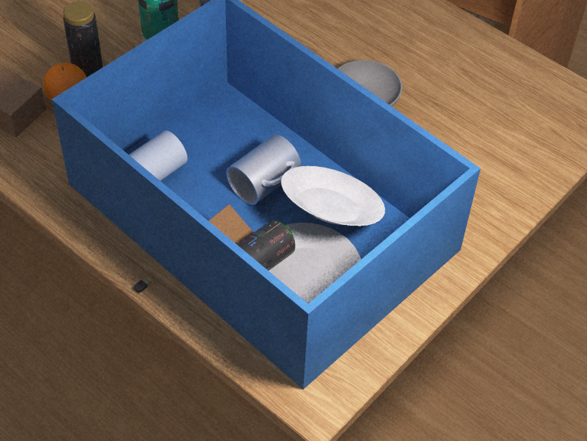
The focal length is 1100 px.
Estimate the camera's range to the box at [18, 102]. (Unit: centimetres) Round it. ~206 centimetres.
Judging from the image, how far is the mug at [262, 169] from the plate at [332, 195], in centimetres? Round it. ~13 centimetres.
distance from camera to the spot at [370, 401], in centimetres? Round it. ~178 centimetres.
